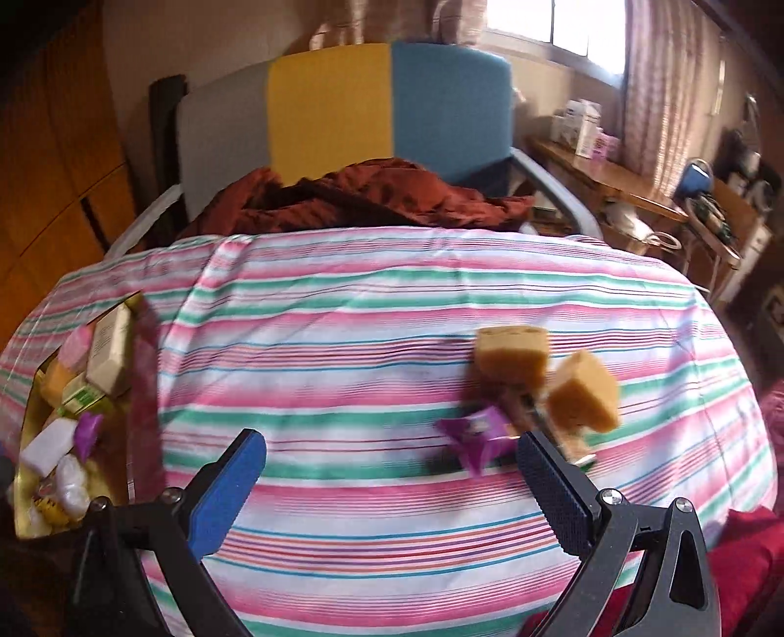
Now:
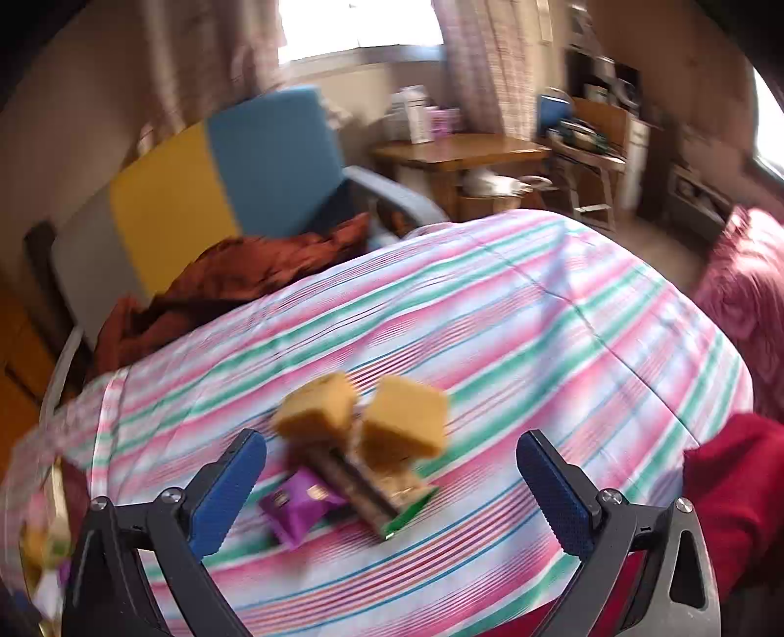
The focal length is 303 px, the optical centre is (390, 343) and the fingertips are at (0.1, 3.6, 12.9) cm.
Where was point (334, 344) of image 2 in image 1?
[520, 302]
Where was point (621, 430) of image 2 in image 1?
[698, 473]
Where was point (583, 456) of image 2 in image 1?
[676, 479]
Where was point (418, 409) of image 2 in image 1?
[606, 387]
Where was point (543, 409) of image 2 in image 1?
[663, 430]
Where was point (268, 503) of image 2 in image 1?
[458, 427]
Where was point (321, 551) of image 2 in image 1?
[486, 491]
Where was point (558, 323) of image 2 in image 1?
[681, 370]
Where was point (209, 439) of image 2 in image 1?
[369, 339]
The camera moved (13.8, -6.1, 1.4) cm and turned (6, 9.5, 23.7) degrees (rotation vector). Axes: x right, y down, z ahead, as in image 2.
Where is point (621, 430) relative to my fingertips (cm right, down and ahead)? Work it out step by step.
In image 1: (698, 473)
Lens distortion: too large to triangulate
Depth by eye ≈ 21.5 cm
Right of the camera ≈ 21.8 cm
Down from the camera ≈ 8.3 cm
Offset = (right, down, depth) − fingertips = (21.8, 8.3, 21.5) − (0.1, 3.6, 12.9) = (21.7, 4.7, 8.6) cm
If I closed now, would that point be between the fingertips? no
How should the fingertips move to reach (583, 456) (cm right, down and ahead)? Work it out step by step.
In image 1: (676, 479)
Lens distortion: too large to triangulate
Depth by eye ≈ 20.9 cm
Right of the camera ≈ 16.7 cm
Down from the camera ≈ 9.8 cm
Offset = (right, down, depth) − fingertips = (16.7, 9.8, 20.9) − (0.1, 3.6, 12.9) = (16.6, 6.2, 8.0) cm
If I closed now, would that point be between the fingertips? no
